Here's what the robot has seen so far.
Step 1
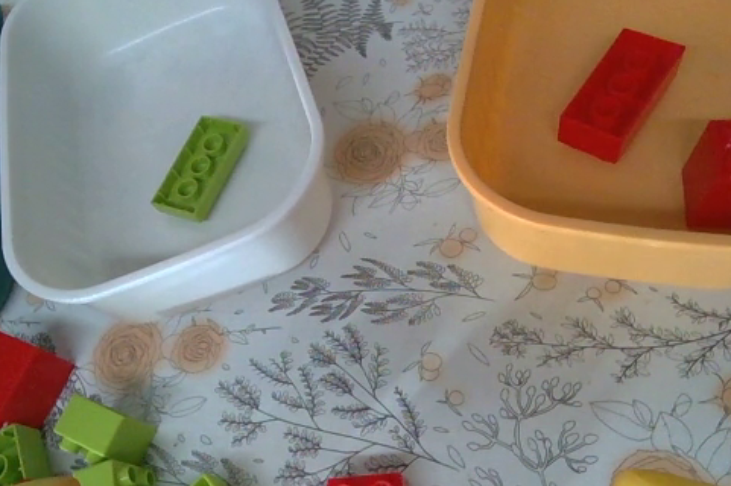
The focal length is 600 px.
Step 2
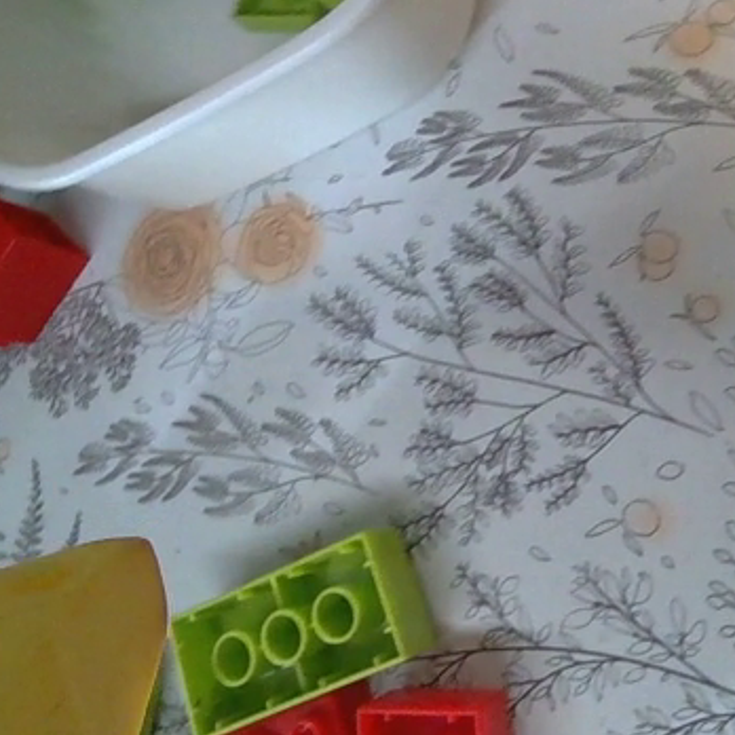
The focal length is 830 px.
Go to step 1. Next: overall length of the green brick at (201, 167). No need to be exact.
approx. 0.07 m
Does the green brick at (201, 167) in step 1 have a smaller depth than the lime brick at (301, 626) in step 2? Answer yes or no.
no
